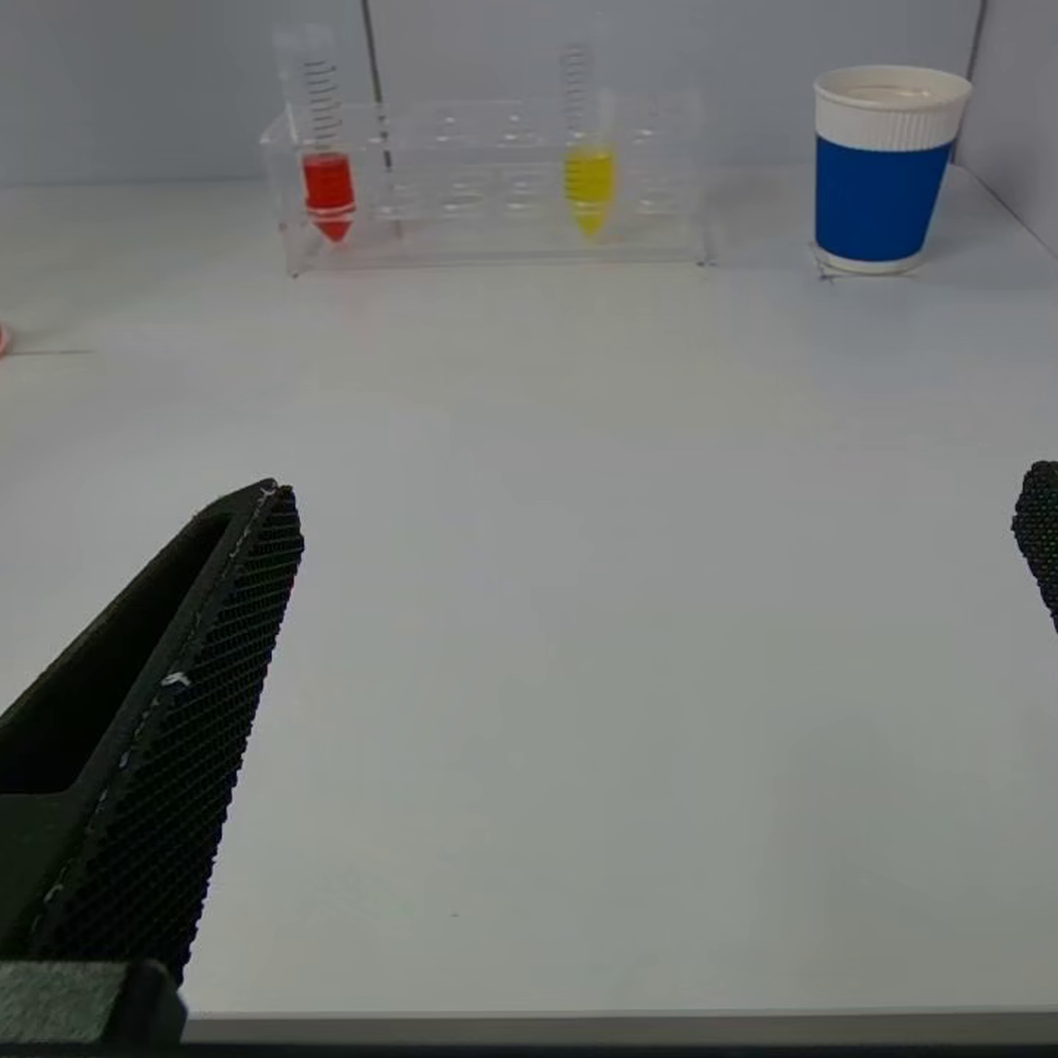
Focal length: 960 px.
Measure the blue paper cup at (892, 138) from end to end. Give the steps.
Real size ≈ 11.1 cm
Edge pixels: (892, 66), (892, 272)
Apparent size = 272 - 66 = 206 px
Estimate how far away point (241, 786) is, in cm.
26.6
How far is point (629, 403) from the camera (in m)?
0.424
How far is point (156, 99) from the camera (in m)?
0.655
